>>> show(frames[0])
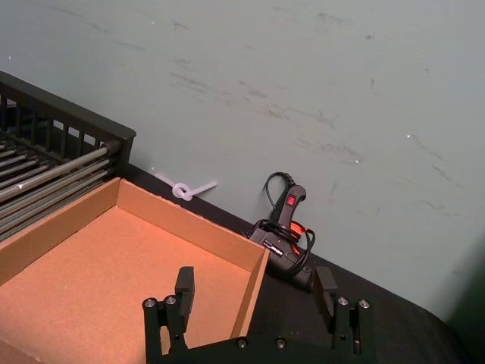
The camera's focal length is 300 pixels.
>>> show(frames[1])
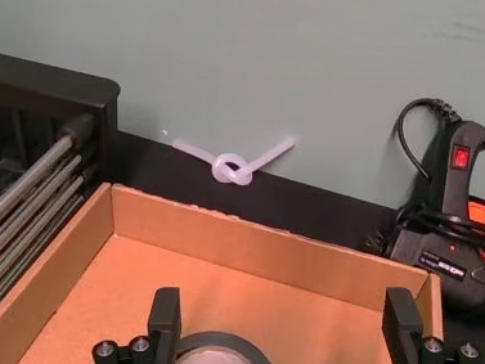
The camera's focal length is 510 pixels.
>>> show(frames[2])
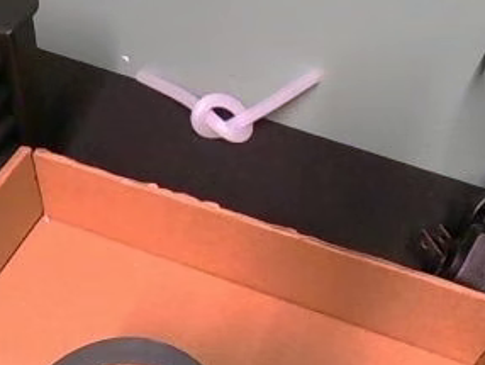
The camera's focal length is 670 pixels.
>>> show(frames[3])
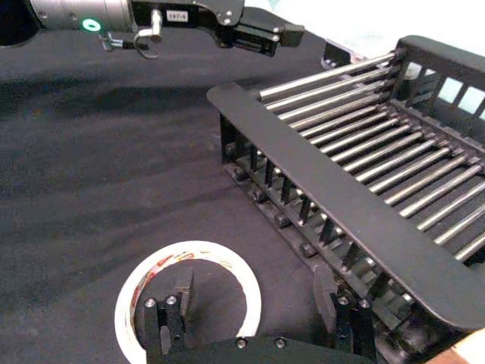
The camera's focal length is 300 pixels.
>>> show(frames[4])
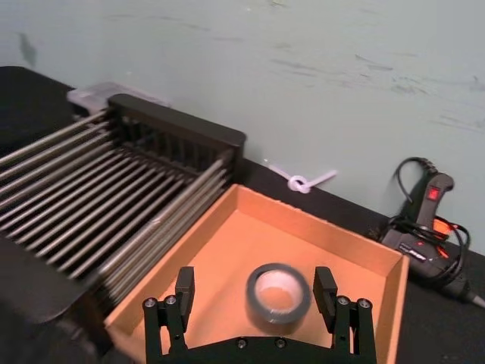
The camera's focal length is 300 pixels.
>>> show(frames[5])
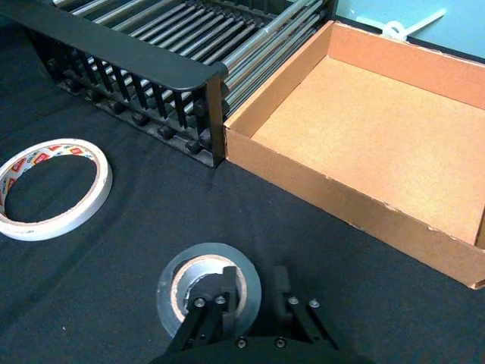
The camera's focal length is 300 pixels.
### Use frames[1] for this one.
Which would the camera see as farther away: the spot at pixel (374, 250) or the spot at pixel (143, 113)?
the spot at pixel (143, 113)

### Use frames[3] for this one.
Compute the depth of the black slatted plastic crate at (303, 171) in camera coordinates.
16.7 centimetres

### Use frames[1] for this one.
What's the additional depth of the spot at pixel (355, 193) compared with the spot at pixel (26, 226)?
12.1 centimetres

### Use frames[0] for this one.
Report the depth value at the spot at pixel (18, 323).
22.2 centimetres

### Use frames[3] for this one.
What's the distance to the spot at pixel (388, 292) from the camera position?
19.3 centimetres

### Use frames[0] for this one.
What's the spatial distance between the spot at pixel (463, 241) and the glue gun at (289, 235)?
21.8 centimetres

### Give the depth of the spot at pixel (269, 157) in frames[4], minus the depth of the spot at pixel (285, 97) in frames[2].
12.7 centimetres

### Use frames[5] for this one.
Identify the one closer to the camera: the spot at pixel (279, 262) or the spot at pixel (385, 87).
the spot at pixel (279, 262)

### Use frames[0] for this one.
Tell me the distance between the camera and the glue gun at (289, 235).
36.4 centimetres

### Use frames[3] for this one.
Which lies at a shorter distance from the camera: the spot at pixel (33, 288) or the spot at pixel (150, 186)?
the spot at pixel (33, 288)

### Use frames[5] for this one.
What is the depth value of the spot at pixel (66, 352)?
17.0 centimetres

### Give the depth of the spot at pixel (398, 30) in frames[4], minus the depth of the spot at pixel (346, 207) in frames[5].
7.5 centimetres

